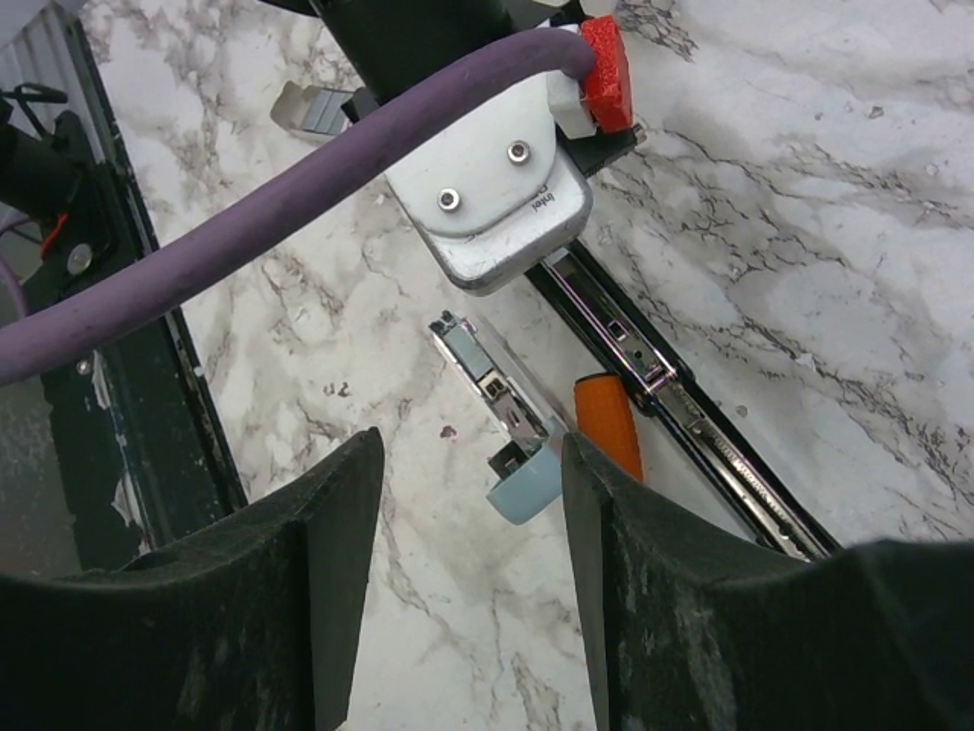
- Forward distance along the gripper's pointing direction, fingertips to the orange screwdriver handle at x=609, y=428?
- 7.9 cm
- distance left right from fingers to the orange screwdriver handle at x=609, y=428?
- 6.2 cm right
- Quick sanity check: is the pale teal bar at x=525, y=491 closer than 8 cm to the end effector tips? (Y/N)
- Y
